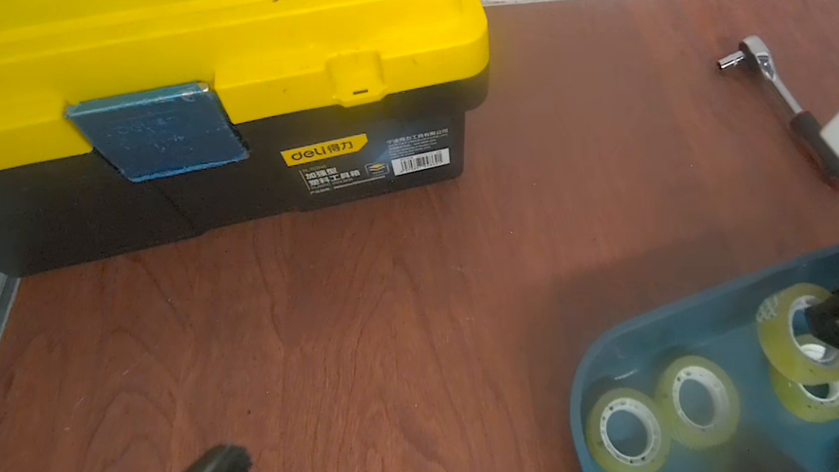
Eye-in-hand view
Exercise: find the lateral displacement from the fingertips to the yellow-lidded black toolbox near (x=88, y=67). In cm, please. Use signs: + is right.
-19.2
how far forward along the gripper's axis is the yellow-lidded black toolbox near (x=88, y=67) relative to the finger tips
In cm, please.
17.3
